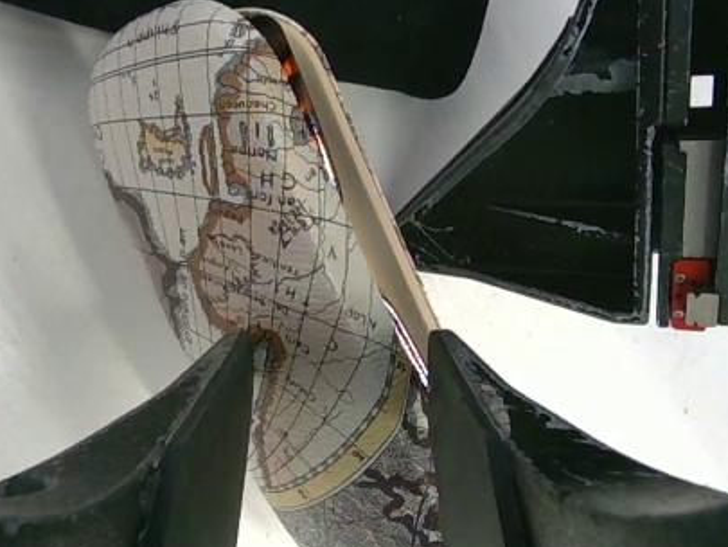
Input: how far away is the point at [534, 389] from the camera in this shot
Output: about 26.1 centimeters
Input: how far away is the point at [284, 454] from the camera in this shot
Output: about 15.5 centimeters
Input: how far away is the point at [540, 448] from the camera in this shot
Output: about 8.5 centimeters
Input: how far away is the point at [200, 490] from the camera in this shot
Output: about 9.0 centimeters
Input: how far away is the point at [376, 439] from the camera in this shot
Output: about 14.6 centimeters
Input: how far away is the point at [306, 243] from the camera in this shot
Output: about 13.3 centimeters
